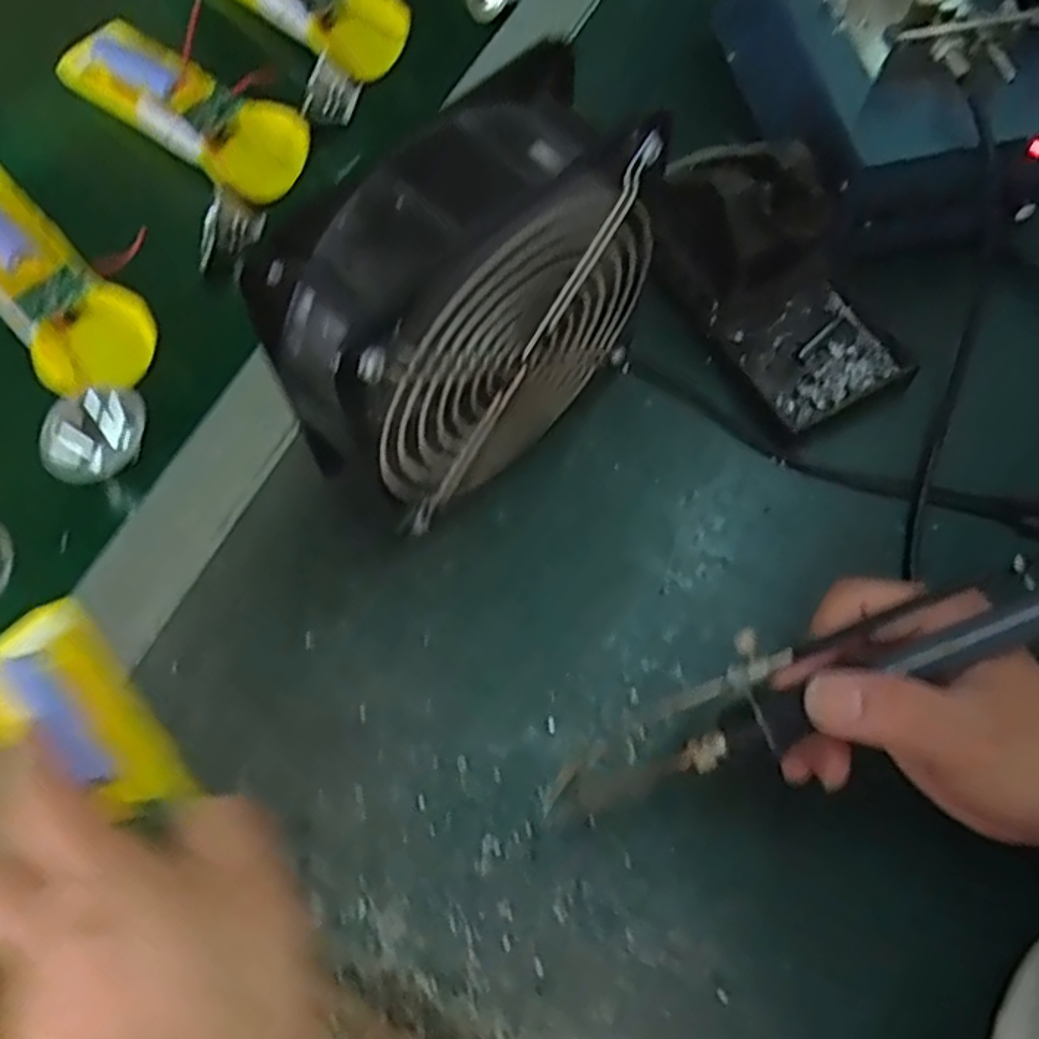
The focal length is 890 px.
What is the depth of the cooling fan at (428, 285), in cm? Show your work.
Opposite edges: (289, 404), (668, 115)
Actual span ≈ 17.8 cm
Span in pixels = √((668 − 289)² + (404 − 115)²) = 477 px
Distance from the camera = focal length × actual span / span in pixels = 890 × 17.8 / 477 = 33.2 cm
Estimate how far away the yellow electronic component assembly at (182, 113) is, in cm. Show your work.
Opposite edges: (76, 43), (302, 173)
Actual span ≈ 13.3 cm
Span in pixels = √((302 − 76)² + (173 − 43)²) = 261 px
Distance from the camera = focal length × actual span / span in pixels = 890 × 13.3 / 261 = 45.4 cm
